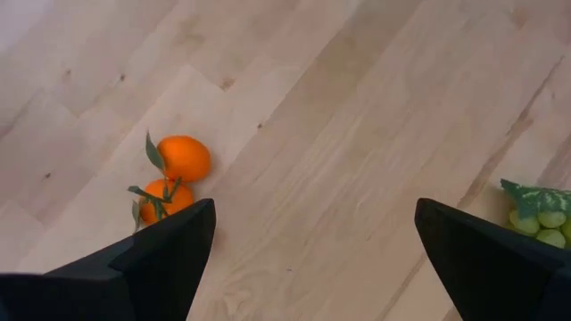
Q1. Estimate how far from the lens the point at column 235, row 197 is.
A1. The distance between the lens and the point at column 235, row 197 is 0.260 meters.

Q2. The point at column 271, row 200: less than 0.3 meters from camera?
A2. yes

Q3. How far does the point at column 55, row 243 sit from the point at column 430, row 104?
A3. The real-world distance between the point at column 430, row 104 and the point at column 55, row 243 is approximately 0.363 meters.

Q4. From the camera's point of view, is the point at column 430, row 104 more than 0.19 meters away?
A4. yes

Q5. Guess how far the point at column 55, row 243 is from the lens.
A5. The range from the camera to the point at column 55, row 243 is 0.252 meters.

